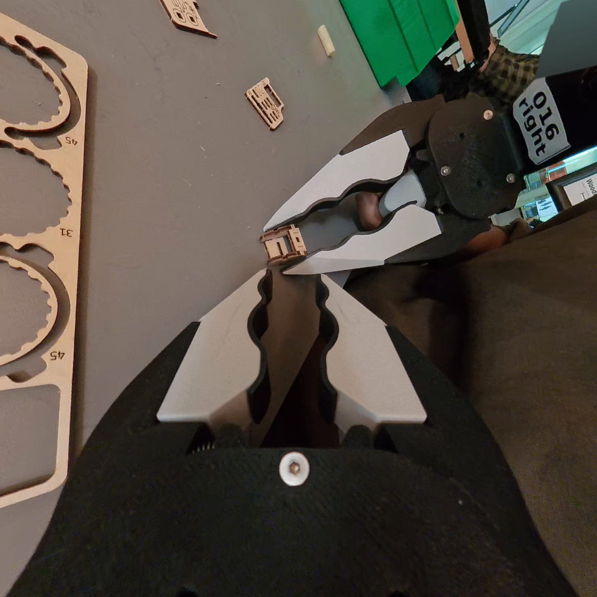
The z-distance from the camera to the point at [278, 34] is 221 mm.
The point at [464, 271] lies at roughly 230 mm from the camera.
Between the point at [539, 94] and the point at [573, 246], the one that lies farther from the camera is the point at [573, 246].
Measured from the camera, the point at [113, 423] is 62 mm away.
